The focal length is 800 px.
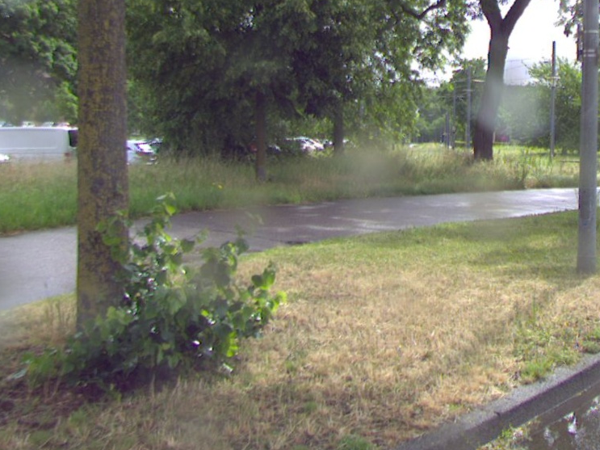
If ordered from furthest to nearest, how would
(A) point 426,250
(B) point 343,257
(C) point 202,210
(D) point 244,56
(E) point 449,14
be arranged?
(E) point 449,14
(D) point 244,56
(C) point 202,210
(A) point 426,250
(B) point 343,257

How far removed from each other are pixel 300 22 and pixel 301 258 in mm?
8257

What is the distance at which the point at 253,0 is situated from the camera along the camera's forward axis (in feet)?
57.5

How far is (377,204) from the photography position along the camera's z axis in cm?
1618

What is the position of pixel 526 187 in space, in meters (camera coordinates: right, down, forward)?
(6.16, -0.94, 21.35)

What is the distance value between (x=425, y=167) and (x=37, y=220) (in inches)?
573

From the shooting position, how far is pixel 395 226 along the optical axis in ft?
40.9

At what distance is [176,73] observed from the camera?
779 inches

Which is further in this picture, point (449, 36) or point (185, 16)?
point (449, 36)

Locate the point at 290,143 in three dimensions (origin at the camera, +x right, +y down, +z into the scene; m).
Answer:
(-0.32, -2.88, 29.41)

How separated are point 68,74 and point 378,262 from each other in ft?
215

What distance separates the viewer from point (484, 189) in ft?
66.9

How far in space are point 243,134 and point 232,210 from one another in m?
12.2

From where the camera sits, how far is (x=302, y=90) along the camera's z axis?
17727 millimetres

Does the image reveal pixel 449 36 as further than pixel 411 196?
Yes

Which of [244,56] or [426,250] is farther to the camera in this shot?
[244,56]

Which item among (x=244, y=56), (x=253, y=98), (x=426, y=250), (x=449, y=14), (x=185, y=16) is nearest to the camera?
(x=426, y=250)

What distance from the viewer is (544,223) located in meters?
12.8

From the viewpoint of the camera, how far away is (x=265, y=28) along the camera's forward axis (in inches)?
668

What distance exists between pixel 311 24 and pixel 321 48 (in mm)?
1488

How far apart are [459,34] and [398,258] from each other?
18026 millimetres

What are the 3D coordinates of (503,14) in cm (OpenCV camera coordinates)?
(668, -662, 2530)

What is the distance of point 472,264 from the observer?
29.5 ft
